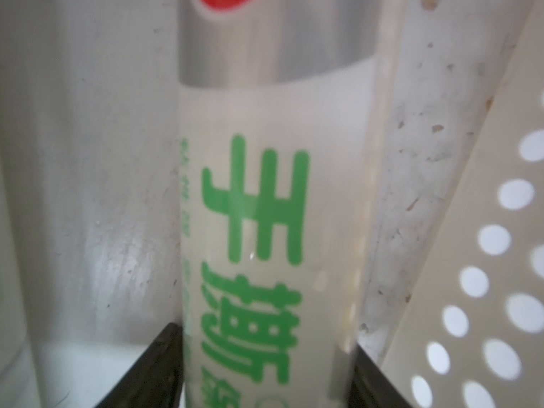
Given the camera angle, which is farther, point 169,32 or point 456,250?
point 456,250

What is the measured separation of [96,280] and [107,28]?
0.08 meters

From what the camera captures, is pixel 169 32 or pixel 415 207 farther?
pixel 415 207

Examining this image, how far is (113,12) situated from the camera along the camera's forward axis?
66 millimetres

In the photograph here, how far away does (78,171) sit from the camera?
7.4cm

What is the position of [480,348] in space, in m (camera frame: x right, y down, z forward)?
(0.063, 0.041, 0.079)

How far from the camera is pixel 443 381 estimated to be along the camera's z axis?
88 mm

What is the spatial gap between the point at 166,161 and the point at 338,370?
8.2 centimetres

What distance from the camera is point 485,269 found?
81 mm

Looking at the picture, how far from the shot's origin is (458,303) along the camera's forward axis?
0.288ft

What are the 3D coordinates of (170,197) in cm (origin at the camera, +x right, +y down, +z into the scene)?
(-3.6, -0.2, 8.2)

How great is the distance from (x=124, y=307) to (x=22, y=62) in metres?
0.08

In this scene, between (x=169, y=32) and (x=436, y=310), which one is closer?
(x=169, y=32)

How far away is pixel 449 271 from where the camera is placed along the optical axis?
9.3 cm

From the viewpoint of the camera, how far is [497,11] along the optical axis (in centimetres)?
8.6

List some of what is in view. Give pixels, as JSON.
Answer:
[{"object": "silvery roll", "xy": [270, 208]}]

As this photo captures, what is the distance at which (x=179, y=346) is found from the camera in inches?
3.14

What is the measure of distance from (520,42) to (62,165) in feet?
0.52
